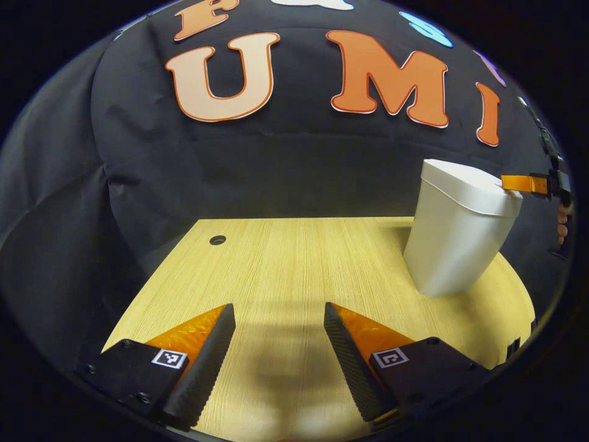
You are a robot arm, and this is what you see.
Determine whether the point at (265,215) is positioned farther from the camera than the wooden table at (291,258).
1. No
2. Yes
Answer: 2
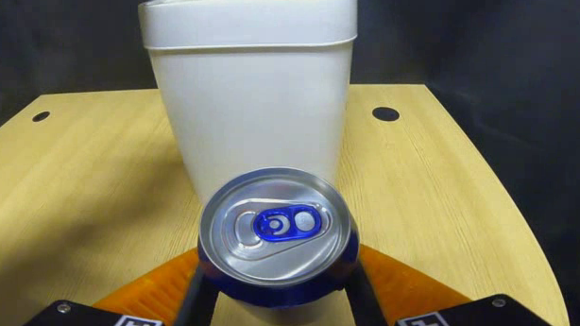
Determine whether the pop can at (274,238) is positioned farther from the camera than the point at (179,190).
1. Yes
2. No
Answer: 2
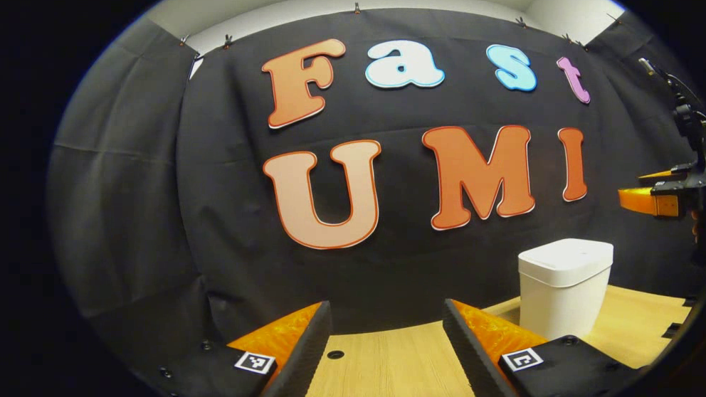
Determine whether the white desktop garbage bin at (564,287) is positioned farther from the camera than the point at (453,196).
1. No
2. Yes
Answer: 1
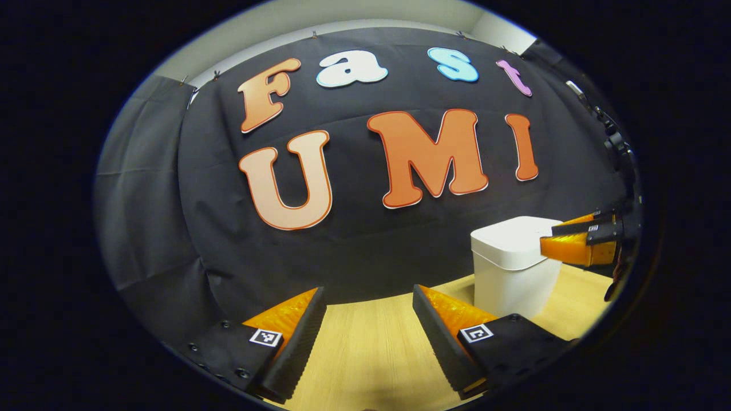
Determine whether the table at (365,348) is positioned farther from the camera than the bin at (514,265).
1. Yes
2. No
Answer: 1
